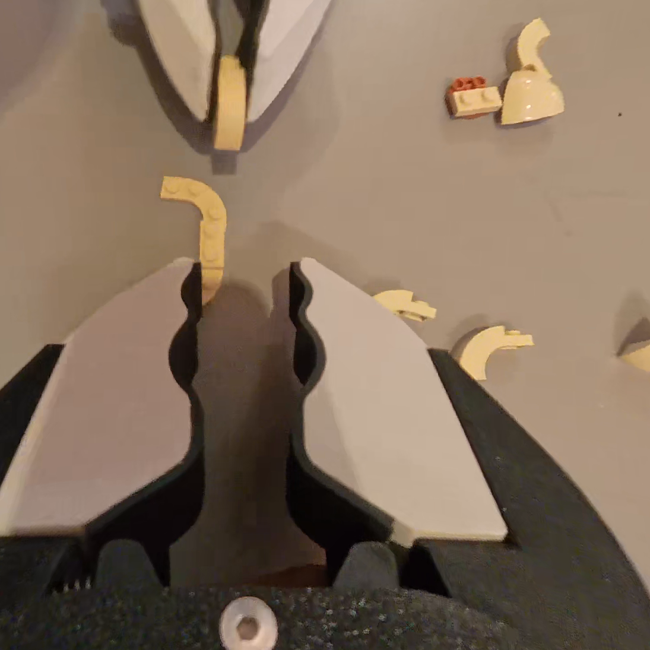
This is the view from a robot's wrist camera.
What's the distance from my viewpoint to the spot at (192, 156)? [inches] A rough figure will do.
6 in.
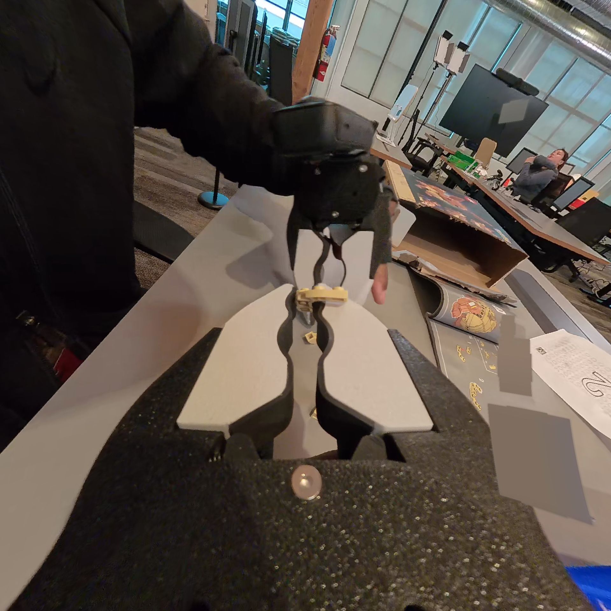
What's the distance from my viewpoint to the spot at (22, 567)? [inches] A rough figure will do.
4 in.
